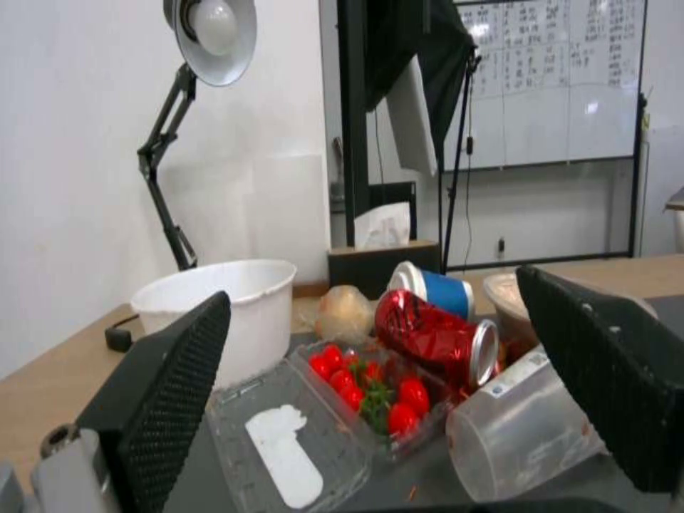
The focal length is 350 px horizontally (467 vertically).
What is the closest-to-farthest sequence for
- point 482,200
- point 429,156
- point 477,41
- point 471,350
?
point 471,350, point 429,156, point 477,41, point 482,200

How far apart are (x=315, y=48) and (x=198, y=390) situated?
74.9cm

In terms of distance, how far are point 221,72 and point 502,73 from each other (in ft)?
8.135

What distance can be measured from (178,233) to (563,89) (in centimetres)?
276.4

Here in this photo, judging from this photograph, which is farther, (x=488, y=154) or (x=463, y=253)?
(x=463, y=253)

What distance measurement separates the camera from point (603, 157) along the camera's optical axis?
2565 millimetres

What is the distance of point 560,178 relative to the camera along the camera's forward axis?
115.71 inches

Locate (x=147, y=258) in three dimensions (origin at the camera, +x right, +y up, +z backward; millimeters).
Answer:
(-457, 9, -805)

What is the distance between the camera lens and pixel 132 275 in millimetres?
810

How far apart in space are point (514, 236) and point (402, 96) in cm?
212.3

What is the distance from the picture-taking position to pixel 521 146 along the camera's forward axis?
254.0cm

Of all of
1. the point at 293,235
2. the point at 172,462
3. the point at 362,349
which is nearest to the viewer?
the point at 172,462

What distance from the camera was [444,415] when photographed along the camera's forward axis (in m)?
0.319

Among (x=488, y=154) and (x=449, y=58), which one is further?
(x=488, y=154)

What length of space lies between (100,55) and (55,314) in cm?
46.4

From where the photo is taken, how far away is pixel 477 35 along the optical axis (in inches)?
94.86

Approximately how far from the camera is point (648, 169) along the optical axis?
256.4 centimetres

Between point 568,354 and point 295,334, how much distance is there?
52.2cm

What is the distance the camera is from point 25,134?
2.454 feet

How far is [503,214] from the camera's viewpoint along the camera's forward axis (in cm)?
300.4

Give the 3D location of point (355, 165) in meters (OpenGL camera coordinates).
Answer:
(0.031, 0.194, -0.923)

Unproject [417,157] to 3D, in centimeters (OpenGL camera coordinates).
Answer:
(29.6, 31.8, -138.6)
